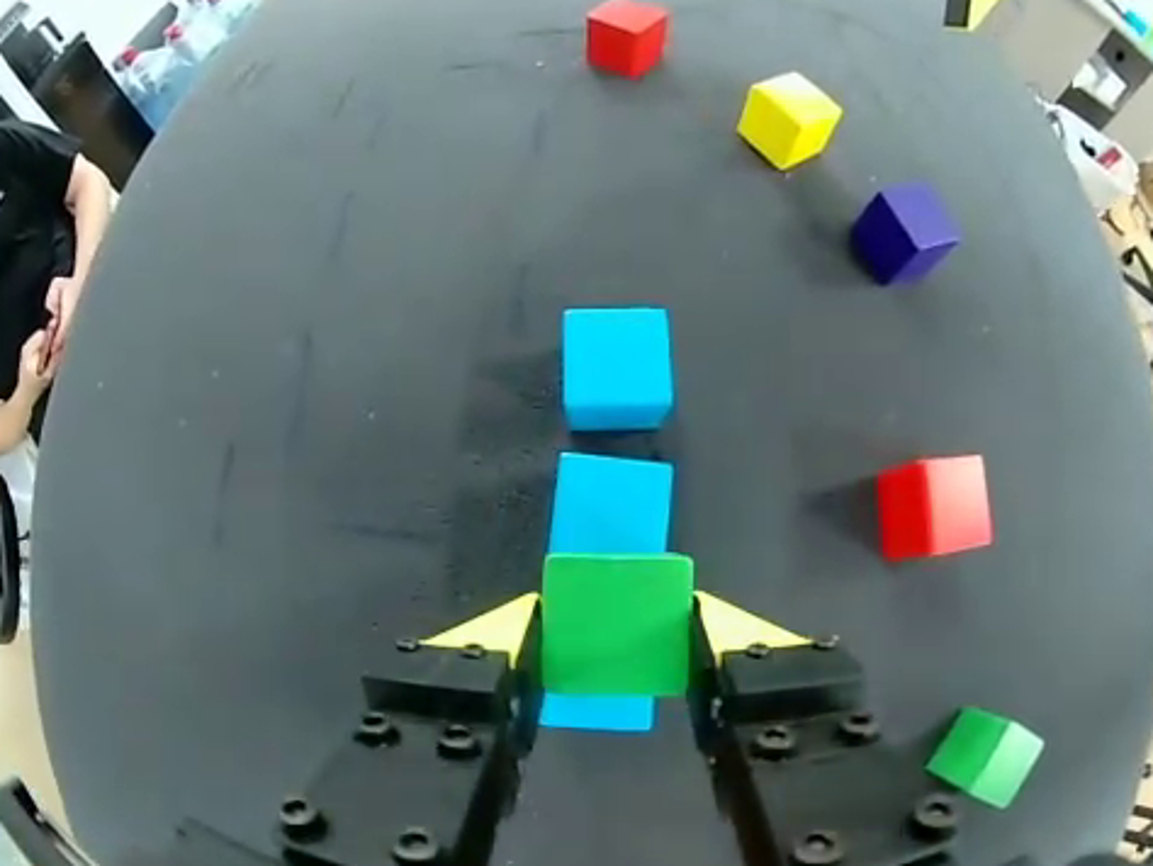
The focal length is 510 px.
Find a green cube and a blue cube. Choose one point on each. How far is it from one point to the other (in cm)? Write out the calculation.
Green cube: at (616, 609), depth ≈ 9.6 cm
Blue cube: at (616, 346), depth ≈ 14.6 cm
Gap across the image ≈ 5.7 cm
Depth gap = 14.6 − 9.6 = 5.0 cm
Total distance = √(gap across the image² + depth gap²) = √(5.7² + 5.0²) = 7.6 cm
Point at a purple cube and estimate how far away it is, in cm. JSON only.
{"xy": [901, 237], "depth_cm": 16.7}
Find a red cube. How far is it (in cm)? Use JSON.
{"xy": [626, 30], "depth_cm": 19.2}
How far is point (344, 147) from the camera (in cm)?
20.5
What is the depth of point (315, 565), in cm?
15.1
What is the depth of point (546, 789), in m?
0.133
